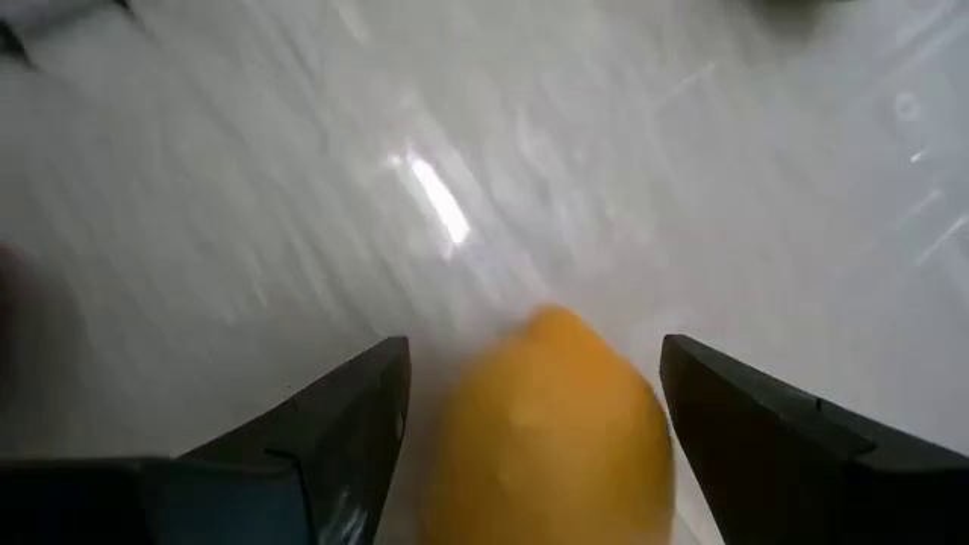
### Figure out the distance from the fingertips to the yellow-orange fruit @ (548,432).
Roughly 1.9 cm

